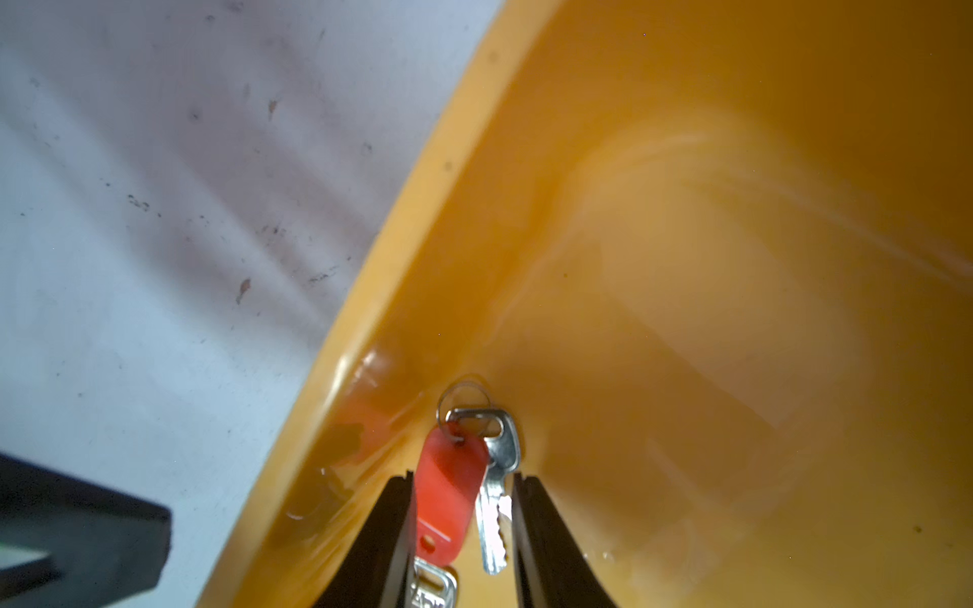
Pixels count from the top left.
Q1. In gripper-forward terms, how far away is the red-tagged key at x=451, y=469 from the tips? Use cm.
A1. 0.9

